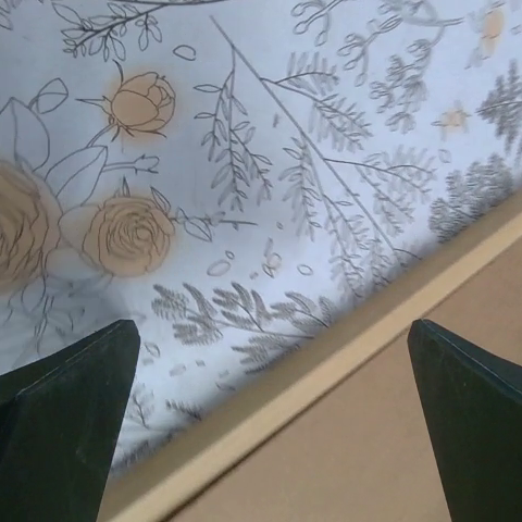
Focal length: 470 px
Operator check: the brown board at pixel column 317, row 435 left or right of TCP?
right

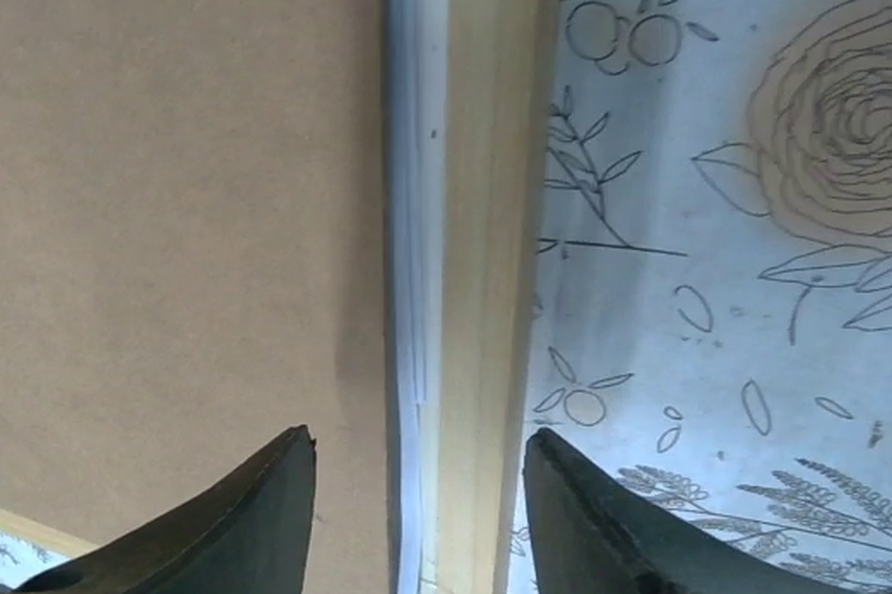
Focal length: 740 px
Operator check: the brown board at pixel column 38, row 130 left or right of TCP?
left

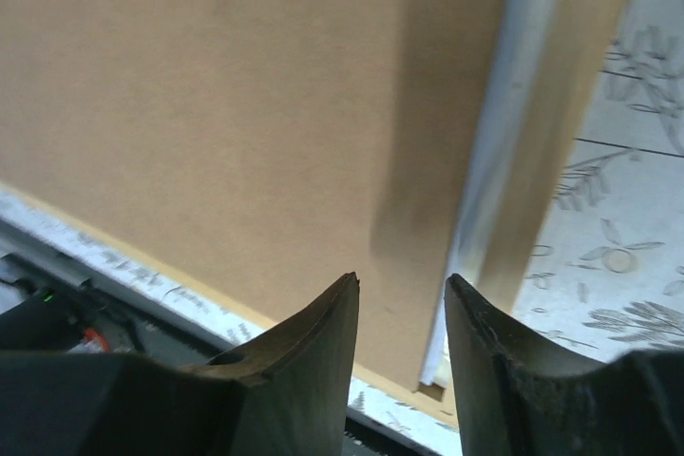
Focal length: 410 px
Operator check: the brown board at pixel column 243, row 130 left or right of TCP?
left

